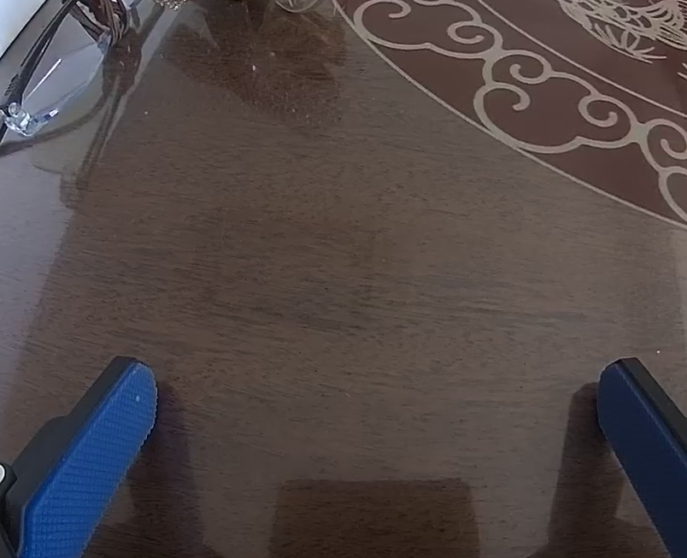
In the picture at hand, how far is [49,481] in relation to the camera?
2.80 inches

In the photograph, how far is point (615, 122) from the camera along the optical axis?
15.1 cm

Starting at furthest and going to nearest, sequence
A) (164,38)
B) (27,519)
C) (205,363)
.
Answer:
(164,38), (205,363), (27,519)

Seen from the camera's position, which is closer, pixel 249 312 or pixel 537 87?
pixel 249 312

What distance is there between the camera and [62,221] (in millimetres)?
145

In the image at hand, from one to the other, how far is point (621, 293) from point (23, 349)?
163mm

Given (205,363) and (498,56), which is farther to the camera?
(498,56)

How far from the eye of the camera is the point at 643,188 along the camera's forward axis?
0.139 meters

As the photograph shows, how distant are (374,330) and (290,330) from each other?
0.020 m

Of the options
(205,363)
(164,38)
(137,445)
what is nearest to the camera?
(137,445)

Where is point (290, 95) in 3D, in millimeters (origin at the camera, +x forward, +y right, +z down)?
(163, -18, -59)

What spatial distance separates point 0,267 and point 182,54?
0.101 metres

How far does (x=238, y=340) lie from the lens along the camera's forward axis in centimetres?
12.6

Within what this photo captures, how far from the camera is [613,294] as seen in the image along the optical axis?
0.410ft

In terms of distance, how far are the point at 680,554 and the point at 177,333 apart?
11.9 cm

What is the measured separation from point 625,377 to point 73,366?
0.432 ft

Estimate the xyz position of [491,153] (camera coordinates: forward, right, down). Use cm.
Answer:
(14.8, 4.4, -3.7)

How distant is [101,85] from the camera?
17.2 cm

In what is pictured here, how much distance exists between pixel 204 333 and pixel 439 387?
0.191ft

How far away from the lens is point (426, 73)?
16.4 centimetres

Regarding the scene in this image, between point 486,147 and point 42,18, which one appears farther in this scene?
point 42,18

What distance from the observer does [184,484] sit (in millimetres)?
111

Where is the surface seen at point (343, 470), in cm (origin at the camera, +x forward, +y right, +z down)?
(11.2, 0.0, 4.3)
